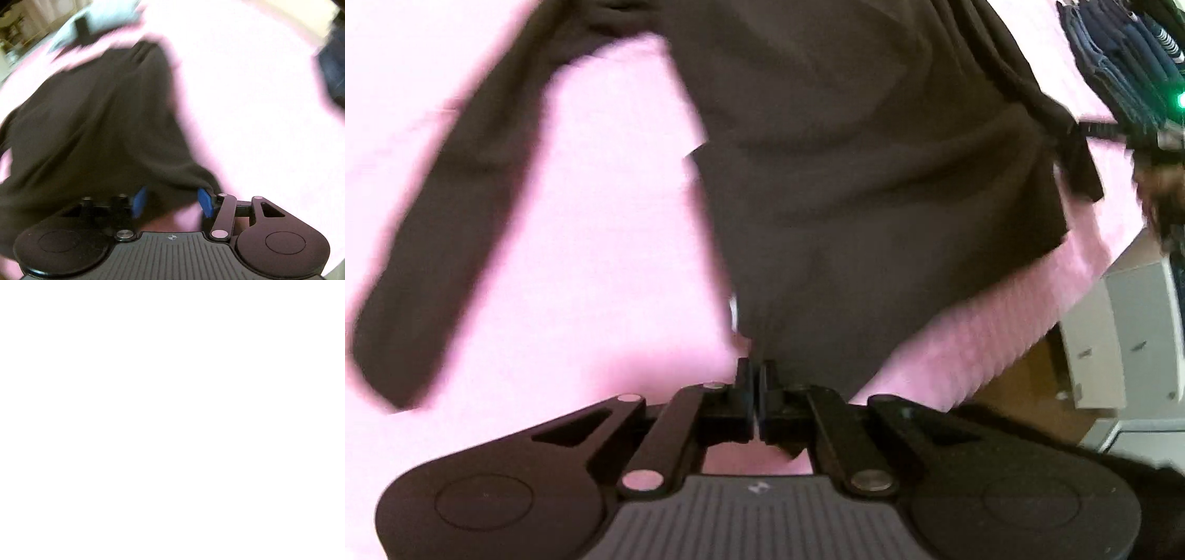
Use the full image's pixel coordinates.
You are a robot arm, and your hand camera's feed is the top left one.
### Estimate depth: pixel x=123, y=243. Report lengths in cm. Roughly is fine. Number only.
5

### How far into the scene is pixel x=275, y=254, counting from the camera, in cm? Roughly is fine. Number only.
4

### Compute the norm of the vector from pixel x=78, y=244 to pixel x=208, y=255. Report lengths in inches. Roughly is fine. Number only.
2

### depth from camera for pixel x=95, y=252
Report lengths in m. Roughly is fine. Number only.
0.04

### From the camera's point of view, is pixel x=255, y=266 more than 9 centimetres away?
No

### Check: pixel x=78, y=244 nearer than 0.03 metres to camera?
No

